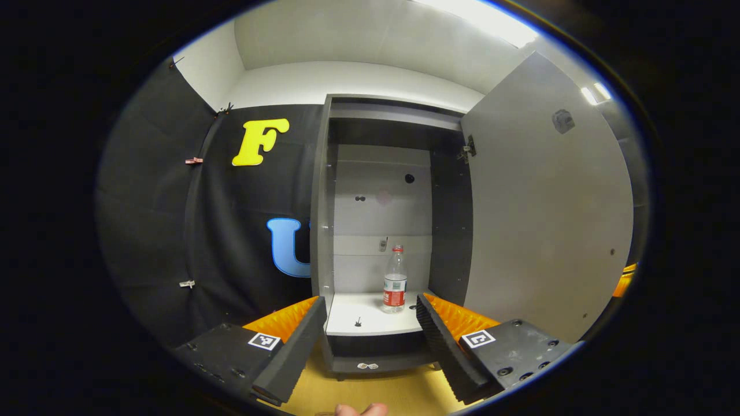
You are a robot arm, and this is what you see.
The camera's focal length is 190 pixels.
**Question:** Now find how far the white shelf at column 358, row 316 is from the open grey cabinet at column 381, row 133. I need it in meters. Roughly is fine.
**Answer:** 0.60 m

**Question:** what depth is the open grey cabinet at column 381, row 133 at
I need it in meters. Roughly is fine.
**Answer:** Roughly 0.51 m.

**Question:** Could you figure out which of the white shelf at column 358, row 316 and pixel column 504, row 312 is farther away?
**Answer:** It's the white shelf at column 358, row 316.

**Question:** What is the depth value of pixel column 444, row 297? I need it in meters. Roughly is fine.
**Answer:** Around 0.48 m.

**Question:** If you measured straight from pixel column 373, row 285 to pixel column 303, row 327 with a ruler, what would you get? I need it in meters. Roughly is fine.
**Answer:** Around 0.58 m.

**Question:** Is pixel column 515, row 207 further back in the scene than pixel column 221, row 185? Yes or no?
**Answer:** no

